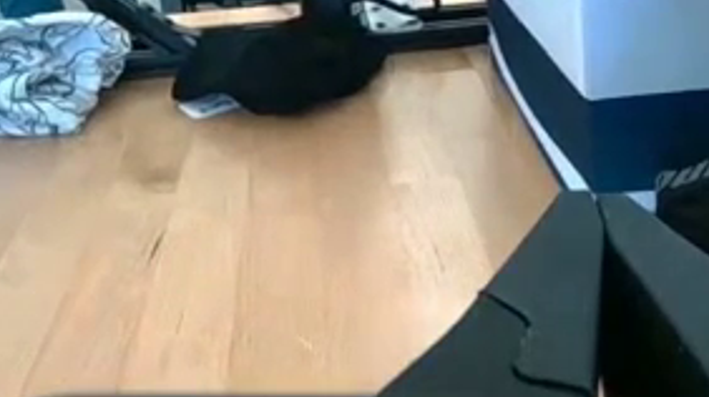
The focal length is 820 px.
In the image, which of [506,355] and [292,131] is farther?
[292,131]

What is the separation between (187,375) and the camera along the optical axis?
16.70 inches

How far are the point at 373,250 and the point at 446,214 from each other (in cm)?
5.5

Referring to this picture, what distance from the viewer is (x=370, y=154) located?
608 mm

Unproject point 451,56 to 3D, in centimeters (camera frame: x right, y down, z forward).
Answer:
(9.3, -13.5, 76.7)

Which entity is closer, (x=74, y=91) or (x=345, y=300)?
(x=345, y=300)

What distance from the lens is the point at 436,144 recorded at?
0.61 metres

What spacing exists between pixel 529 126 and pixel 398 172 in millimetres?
114

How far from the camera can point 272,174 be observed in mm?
597

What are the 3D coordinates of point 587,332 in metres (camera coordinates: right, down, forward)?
(0.019, 0.011, 0.067)

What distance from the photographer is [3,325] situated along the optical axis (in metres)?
0.48

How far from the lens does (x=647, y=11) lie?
0.40 meters

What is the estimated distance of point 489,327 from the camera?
69 millimetres

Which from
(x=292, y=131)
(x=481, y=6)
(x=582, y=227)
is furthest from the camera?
(x=481, y=6)

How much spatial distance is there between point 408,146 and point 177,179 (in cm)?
16.3

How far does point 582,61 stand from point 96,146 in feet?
1.32

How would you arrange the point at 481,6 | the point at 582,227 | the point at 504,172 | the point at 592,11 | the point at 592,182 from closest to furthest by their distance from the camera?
the point at 582,227, the point at 592,11, the point at 592,182, the point at 504,172, the point at 481,6

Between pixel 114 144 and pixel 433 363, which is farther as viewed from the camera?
pixel 114 144

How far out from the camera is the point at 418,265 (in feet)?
1.57

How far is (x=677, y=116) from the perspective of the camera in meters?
0.43

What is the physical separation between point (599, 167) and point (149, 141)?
36.6cm

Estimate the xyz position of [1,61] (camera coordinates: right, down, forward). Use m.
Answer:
(-0.273, -0.111, 0.697)

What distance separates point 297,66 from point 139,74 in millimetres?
182
